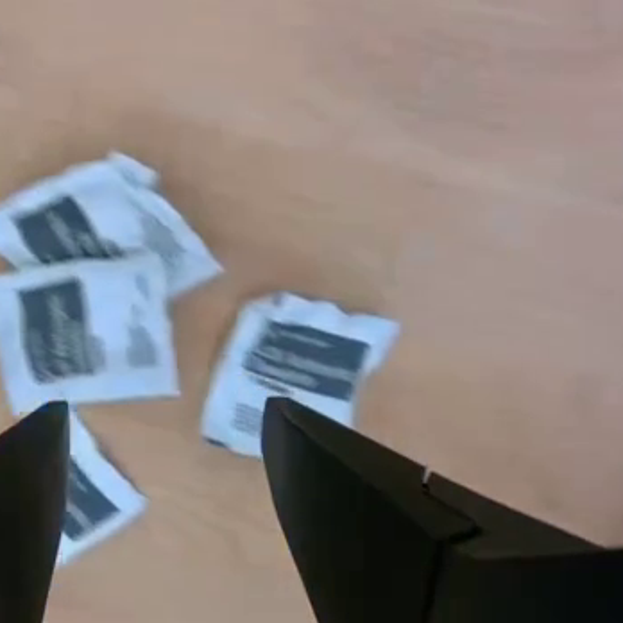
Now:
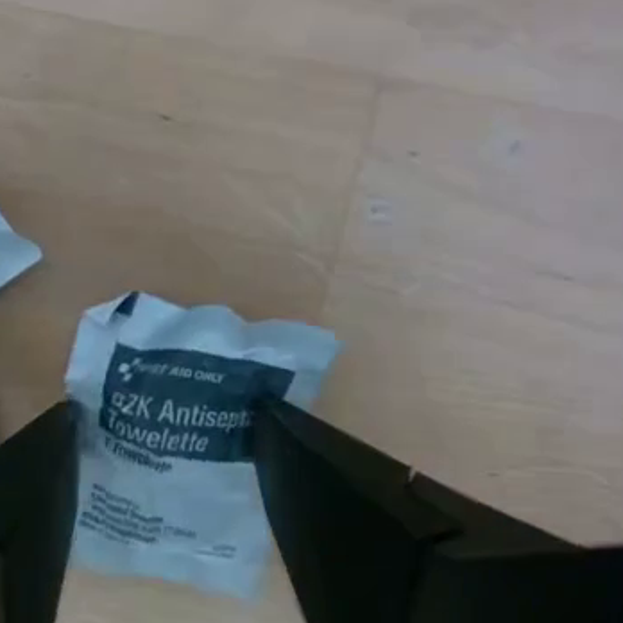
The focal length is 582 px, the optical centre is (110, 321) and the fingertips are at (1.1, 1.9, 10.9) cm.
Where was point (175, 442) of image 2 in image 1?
[296, 379]
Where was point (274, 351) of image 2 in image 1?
[361, 333]
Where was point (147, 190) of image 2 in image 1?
[287, 236]
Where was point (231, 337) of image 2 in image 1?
[338, 323]
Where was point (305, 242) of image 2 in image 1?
[375, 269]
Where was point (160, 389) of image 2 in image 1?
[292, 348]
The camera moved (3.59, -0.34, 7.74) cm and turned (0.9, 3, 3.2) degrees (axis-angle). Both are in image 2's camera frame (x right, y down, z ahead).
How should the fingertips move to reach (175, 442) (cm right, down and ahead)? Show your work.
In image 1: (296, 379)
Lens distortion: small
Corrected for the turn = (296, 379) rotated by (-0.9, -3, -3.2) degrees = (266, 378)
Shift in x = 266 - 175 = 91 px
Pixels from centre = 266 - 110 = 156 px
Depth = (focal length * move right - pixels from centre * move ahead) / shift = (582 * 3.59 - 156 * 7.74) / 91 = (2089.38 - 1207.44) / 91 = 881.94 / 91 = 9.7 cm
Right of the camera = (x - centre x) * depth / focal length = (175 - 110) * 9.7 / 582 = 1.1 cm
Down from the camera = (y - centre y) * depth / focal length = (442 - 321) * 9.7 / 582 = 2.0 cm
Offset = (right, down, depth) - fingertips = (1.1, 2.0, 9.7) - (1.1, 1.9, 10.9) = (0.0, 0.1, -1.2) cm
Would the fingertips close on that exact spot? yes
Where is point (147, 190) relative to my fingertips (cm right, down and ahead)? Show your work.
In image 1: (287, 236)
Lens distortion: small
Corrected for the turn = (287, 236) rotated by (-0.9, -3, -3.2) degrees = (249, 238)
Shift in x = 249 - 147 = 102 px
Pixels from centre = 249 - 110 = 139 px
Depth = (focal length * move right - pixels from centre * move ahead) / shift = (582 * 3.59 - 139 * 7.74) / 102 = (2089.38 - 1075.86) / 102 = 1013.52 / 102 = 9.9 cm
Right of the camera = (x - centre x) * depth / focal length = (147 - 110) * 9.9 / 582 = 0.6 cm
Down from the camera = (y - centre y) * depth / focal length = (190 - 321) * 9.9 / 582 = -2.2 cm
Offset = (right, down, depth) - fingertips = (0.6, -2.2, 9.9) - (1.1, 1.9, 10.9) = (-0.5, -4.1, -1.0) cm
Would the fingertips close on that exact spot? no
